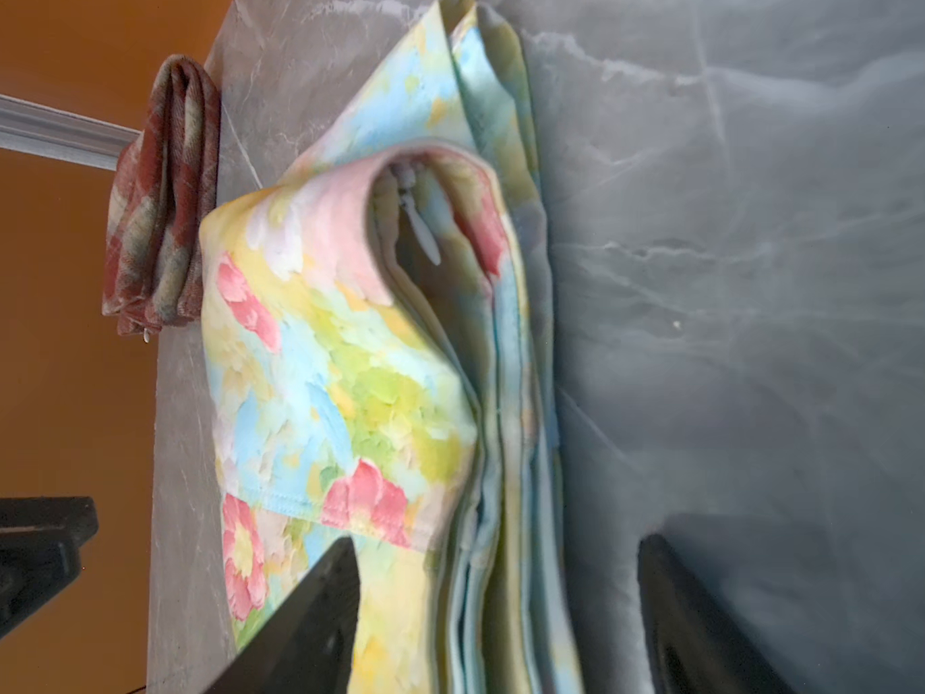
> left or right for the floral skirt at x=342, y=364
With the gripper as reference, the floral skirt at x=342, y=364 sits to the left.
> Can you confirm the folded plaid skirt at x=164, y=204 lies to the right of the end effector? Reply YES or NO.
NO
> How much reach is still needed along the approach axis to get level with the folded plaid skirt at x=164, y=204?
Projected onto the approach axis, the distance from the fingertips to the folded plaid skirt at x=164, y=204 comes to 31.5 cm.
